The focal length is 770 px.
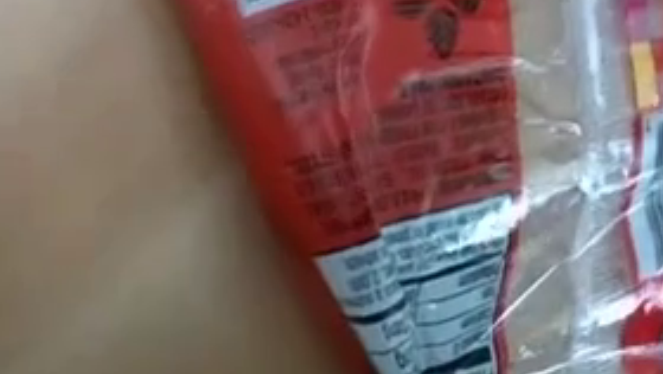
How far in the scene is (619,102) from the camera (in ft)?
0.41

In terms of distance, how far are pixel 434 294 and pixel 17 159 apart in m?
0.06

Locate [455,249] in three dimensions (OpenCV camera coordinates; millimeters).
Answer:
(18, 9, 111)

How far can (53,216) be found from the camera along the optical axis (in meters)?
0.09

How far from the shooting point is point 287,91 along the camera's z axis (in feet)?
0.33

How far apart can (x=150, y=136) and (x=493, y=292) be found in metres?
0.05

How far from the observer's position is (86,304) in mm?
95

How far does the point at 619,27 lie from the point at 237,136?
2.60 inches

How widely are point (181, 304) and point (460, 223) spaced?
0.135 ft

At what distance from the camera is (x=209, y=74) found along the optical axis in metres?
0.10

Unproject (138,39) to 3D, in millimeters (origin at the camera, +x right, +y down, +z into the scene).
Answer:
(-24, -18, 99)

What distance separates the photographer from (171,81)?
0.333 ft

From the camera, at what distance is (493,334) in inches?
4.50

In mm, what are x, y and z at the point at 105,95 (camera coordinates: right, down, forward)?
(-28, -11, 97)

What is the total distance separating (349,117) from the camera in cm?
10.3

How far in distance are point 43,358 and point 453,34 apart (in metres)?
0.07

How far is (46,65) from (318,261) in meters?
0.04

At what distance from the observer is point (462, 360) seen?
11.1 cm
